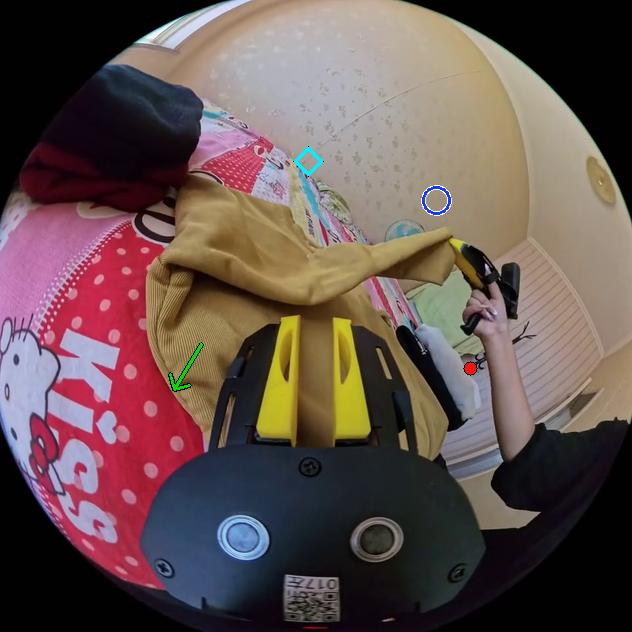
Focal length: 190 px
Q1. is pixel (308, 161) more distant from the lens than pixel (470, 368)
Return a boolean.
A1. False

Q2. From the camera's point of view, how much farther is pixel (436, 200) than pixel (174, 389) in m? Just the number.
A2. 1.36

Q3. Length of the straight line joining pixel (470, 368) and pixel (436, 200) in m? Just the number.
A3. 2.20

